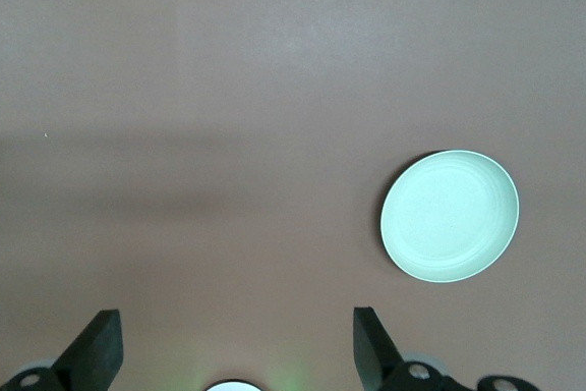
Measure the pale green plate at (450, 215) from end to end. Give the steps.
Physical span ≈ 22.5 cm
Edges: (399, 266), (500, 165)
Span in the image = √((500 - 399)² + (266 - 165)²) = 143 px
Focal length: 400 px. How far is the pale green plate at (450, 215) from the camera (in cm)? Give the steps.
Depth = focal length × physical span / span in the image = 400 × 22.5 / 143 = 62.9 cm
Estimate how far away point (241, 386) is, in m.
0.709
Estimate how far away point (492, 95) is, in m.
0.598
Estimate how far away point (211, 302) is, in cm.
67.9
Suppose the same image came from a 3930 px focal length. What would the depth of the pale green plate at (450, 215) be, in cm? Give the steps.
Depth = focal length × physical span / span in the image = 3930 × 22.5 / 143 = 618.4 cm
